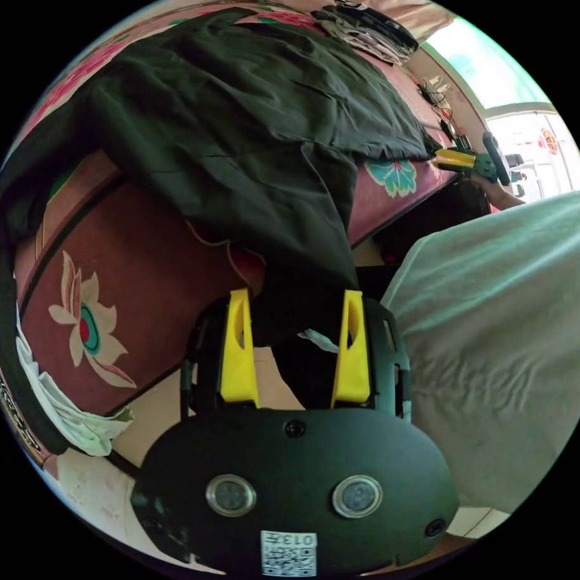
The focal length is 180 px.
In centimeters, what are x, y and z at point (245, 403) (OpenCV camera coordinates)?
(-1.8, 4.6, 6.1)

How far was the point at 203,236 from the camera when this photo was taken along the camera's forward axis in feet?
0.57

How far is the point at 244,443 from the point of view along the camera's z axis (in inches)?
1.62

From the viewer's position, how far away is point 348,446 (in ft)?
0.13

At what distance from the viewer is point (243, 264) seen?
196mm

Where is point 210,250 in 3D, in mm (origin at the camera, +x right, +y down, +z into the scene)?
(-88, -43, 184)

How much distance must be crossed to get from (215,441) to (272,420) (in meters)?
0.02

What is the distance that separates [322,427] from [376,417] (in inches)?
0.73

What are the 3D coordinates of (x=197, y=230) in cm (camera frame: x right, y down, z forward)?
(-9.9, -6.3, 16.9)

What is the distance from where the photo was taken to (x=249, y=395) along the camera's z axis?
63 mm

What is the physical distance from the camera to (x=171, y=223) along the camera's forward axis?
164mm

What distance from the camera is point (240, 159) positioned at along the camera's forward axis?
15.7 cm

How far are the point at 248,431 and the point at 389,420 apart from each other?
0.153 feet

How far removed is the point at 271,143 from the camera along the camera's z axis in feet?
0.53

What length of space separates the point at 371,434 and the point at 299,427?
0.078 feet

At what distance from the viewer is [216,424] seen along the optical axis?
0.05 meters
